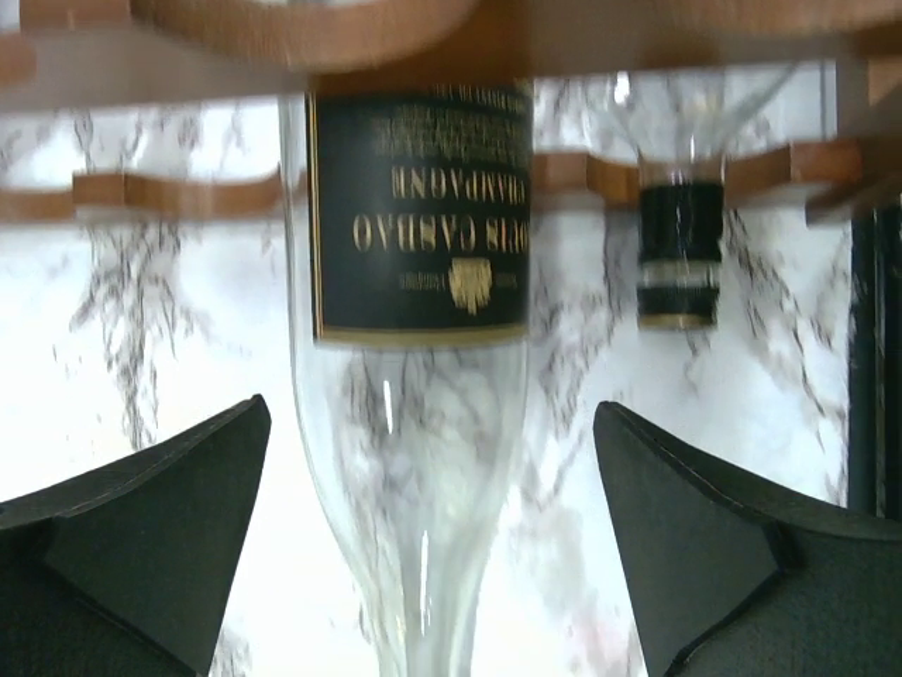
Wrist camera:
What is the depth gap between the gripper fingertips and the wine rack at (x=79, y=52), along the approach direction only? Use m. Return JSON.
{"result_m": 0.047}
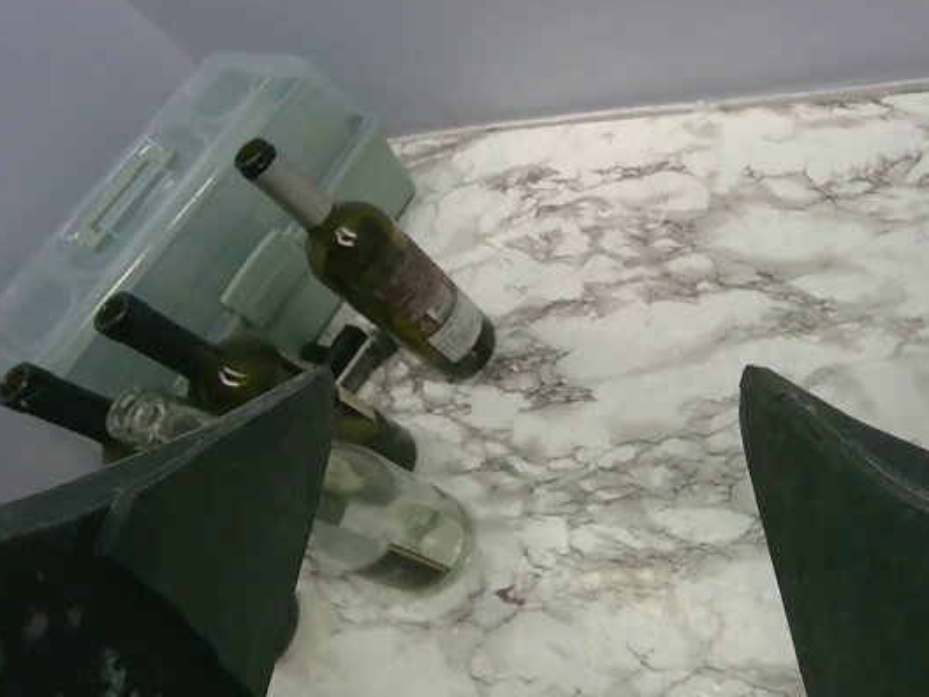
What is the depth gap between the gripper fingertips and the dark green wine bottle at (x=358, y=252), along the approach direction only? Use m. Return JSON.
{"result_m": 0.278}
